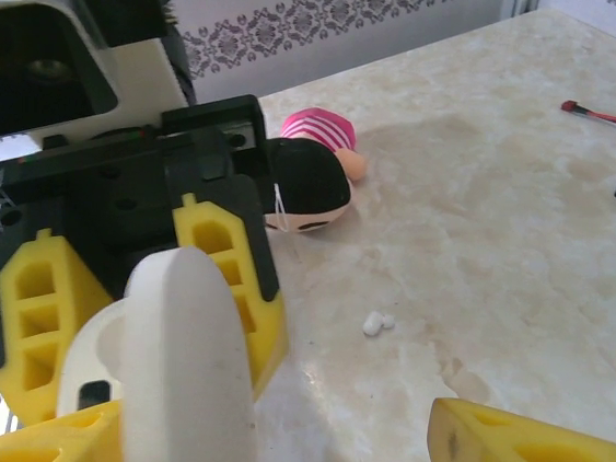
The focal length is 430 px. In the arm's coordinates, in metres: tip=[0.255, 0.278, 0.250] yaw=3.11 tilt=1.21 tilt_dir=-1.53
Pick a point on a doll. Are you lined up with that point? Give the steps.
Doll: at (320, 133)
Going straight down, the gripper lands: below the picture
Gap right in the picture ~ 0.010 m
Gap up in the picture ~ 0.377 m
Picture right, in the arm's axes = (cos(yaw), sin(yaw)) = (cos(3.11), sin(3.11)) = (-1.000, 0.032)
Picture up, in the arm's axes = (-sin(yaw), cos(yaw)) = (-0.032, -1.000)
Move = gap right * picture right + gap up * picture up = 0.010 * (-1.000, 0.032) + 0.377 * (-0.032, -1.000) = (-0.022, -0.377) m
Target = tip + move = (0.255, 0.278) + (-0.022, -0.377) = (0.233, -0.099) m
Distance to move = sqrt((-0.022)**2 + (-0.377)**2) = 0.378 m
Lined up (within 0.02 m)? 0.378 >= 0.02, so no
